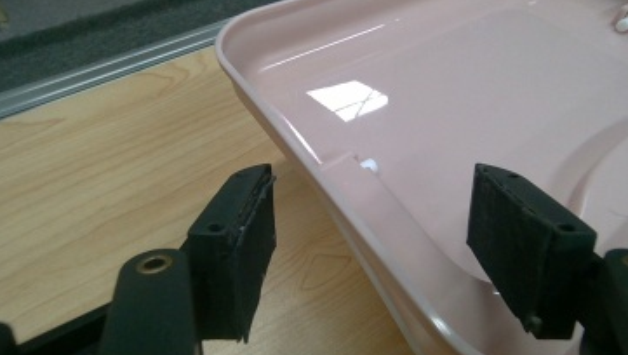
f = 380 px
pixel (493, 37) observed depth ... 19.4 cm
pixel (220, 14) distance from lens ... 117.5 cm
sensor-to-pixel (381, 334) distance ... 18.8 cm
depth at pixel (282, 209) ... 21.9 cm
